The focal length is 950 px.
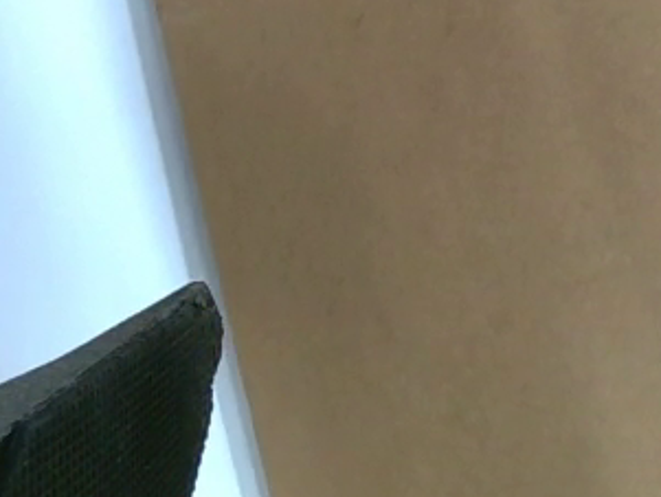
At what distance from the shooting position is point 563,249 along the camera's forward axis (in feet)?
0.970

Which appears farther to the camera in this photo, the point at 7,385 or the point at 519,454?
the point at 519,454

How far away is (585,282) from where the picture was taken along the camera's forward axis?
0.296 metres

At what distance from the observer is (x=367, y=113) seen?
29.7cm

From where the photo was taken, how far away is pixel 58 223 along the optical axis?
0.292m

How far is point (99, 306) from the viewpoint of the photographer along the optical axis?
295mm

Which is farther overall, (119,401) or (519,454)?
(519,454)

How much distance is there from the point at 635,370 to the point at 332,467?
0.100 m

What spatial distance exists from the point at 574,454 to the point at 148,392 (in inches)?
8.20

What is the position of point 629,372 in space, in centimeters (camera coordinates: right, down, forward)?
(9.6, 4.0, 29.6)

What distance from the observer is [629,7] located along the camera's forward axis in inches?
11.46

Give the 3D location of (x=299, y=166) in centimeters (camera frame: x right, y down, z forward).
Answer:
(-0.8, -2.6, 29.7)

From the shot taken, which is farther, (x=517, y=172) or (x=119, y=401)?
(x=517, y=172)

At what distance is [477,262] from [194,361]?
170 mm

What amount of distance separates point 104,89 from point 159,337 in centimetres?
18.5

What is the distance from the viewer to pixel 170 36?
296mm

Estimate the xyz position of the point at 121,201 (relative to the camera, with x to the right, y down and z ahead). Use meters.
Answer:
(-0.060, -0.015, 0.298)

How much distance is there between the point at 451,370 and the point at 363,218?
55 millimetres

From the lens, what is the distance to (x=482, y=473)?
30.1 centimetres

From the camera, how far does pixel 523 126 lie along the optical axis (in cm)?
29.5

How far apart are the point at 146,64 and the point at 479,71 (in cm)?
10.2
